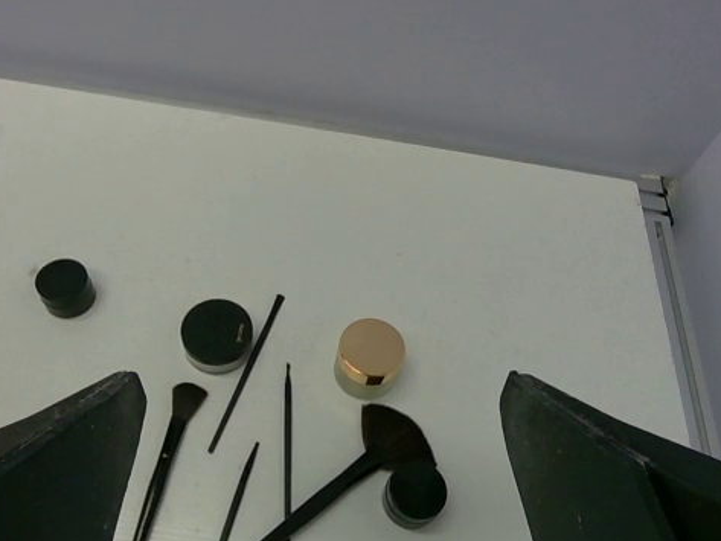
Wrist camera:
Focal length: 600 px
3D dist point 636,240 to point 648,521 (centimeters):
65.0
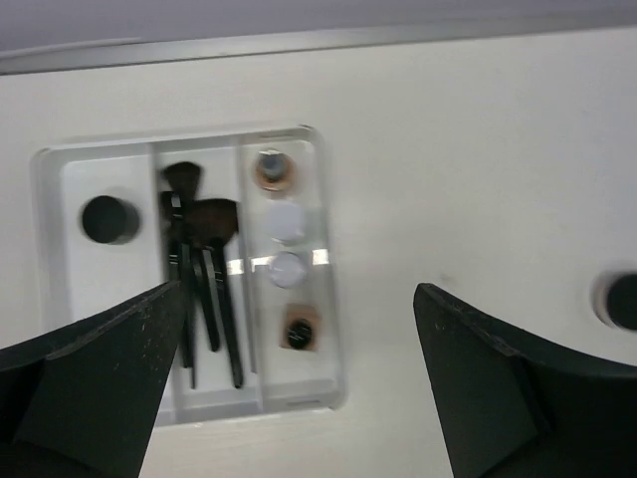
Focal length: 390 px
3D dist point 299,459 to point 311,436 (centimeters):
2.6
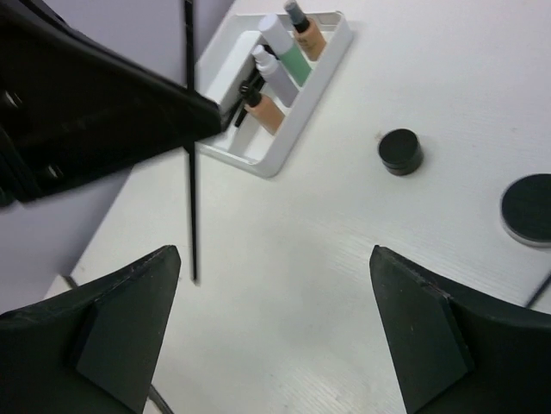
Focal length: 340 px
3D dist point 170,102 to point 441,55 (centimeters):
41.3
